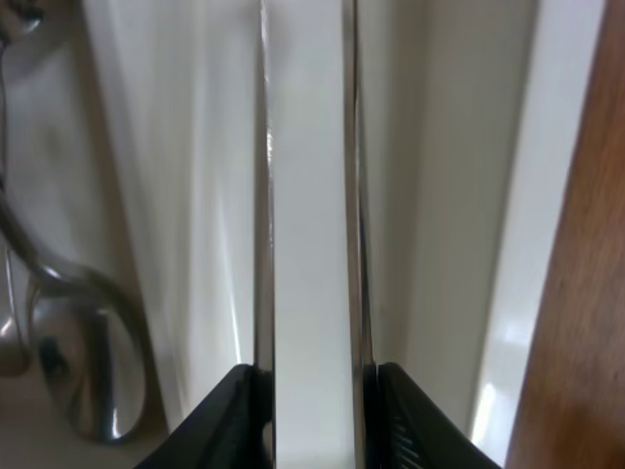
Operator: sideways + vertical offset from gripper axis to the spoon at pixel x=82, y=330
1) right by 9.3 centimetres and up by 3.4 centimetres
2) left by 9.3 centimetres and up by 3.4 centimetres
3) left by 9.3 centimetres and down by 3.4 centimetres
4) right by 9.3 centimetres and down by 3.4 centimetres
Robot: 3) left by 9.3 centimetres and down by 3.4 centimetres
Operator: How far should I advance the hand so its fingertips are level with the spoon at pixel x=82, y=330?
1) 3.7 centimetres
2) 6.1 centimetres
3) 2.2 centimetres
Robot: 2) 6.1 centimetres
